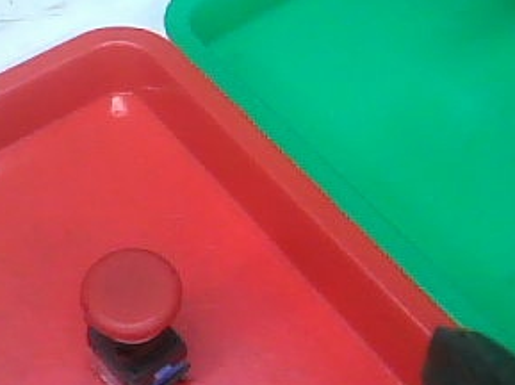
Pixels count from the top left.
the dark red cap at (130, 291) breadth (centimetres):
4
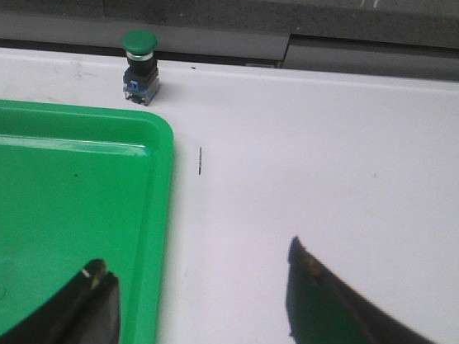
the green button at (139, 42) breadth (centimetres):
4
